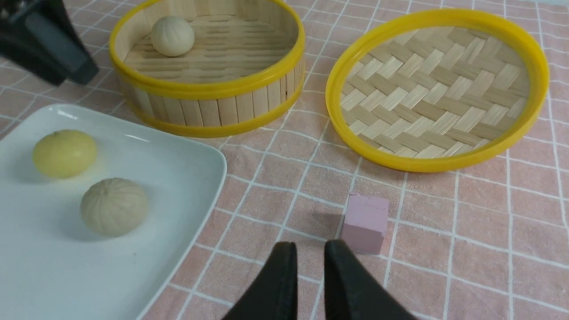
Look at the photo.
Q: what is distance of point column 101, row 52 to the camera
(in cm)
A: 54.9
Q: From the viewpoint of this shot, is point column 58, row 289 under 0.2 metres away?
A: No.
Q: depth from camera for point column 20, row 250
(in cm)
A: 34.8
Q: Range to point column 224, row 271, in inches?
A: 13.2
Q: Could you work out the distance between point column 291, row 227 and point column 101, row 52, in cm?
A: 38.1
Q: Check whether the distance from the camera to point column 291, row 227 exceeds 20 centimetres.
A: Yes.
